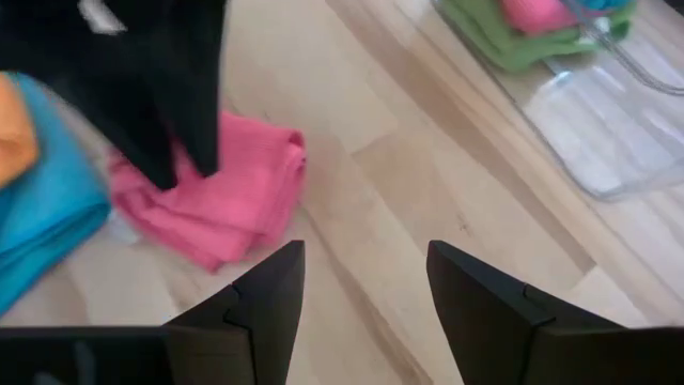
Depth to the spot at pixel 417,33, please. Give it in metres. Approx. 0.287 metres
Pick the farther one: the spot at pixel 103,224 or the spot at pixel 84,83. The spot at pixel 103,224
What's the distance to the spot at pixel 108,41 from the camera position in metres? Approx. 0.146 metres
